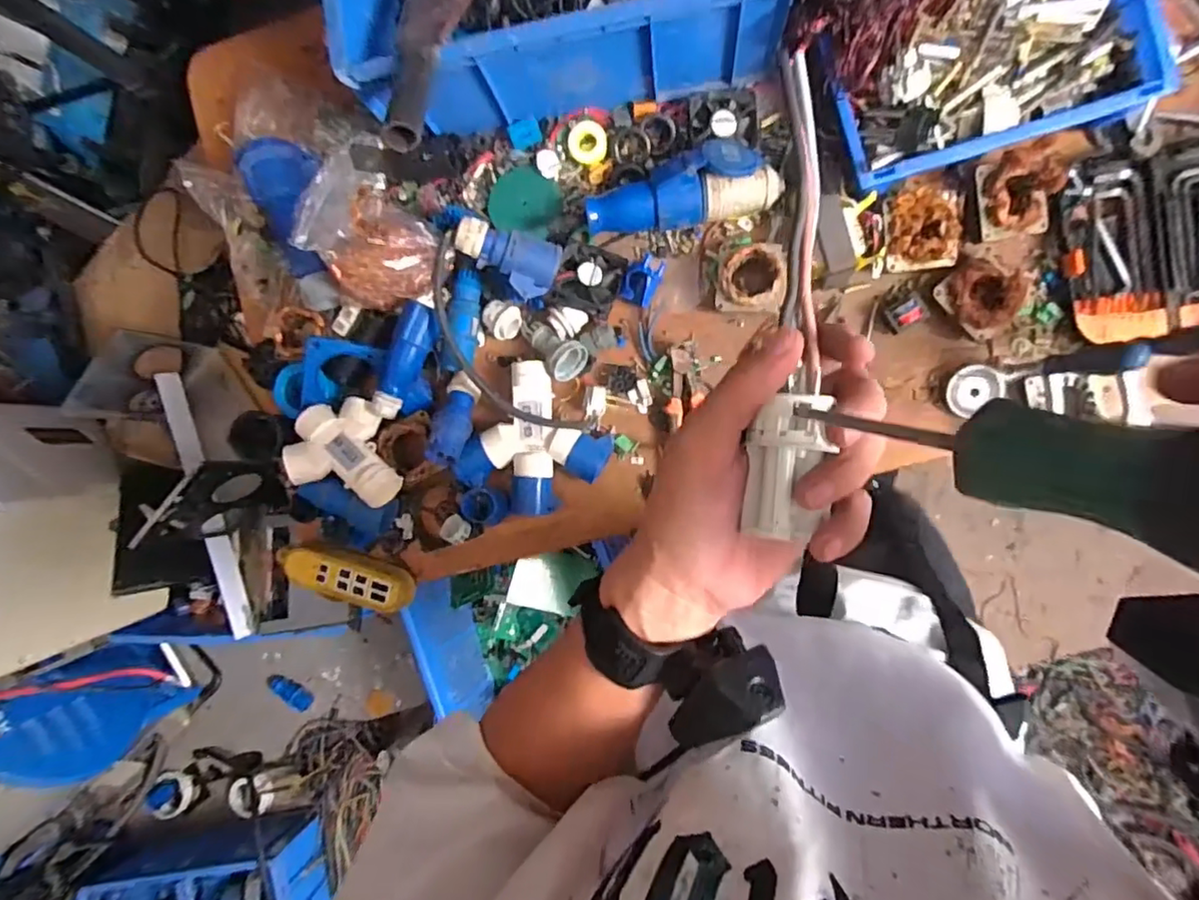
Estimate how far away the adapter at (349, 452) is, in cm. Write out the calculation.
Edges: (286, 476), (401, 476)
Real span across the line of sight ~ 14.2 cm
Span in the image = 401 - 286 = 115 px
Focal length ~ 610 px
Distance from the camera = focal length * real span / span in the image = 610 * 14.2 / 115 = 75.3 cm
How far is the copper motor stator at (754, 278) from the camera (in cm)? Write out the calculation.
Edges: (716, 279), (786, 279)
Real span across the line of sight ~ 8.6 cm
Span in the image = 786 - 716 = 70 px
Distance from the camera = focal length * real span / span in the image = 610 * 8.6 / 70 = 74.9 cm
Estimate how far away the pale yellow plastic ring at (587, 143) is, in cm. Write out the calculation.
Edges: (587, 119), (587, 166)
Real span across the line of sight ~ 5.9 cm
Span in the image = 166 - 119 = 47 px
Distance from the camera = focal length * real span / span in the image = 610 * 5.9 / 47 = 76.6 cm
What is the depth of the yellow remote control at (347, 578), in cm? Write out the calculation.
Edges: (278, 556), (414, 596)
Real span across the line of sight ~ 19.2 cm
Span in the image = sqrt((414 - 278)**2 + (596 - 556)**2) = 142 px
Distance from the camera = focal length * real span / span in the image = 610 * 19.2 / 142 = 82.5 cm
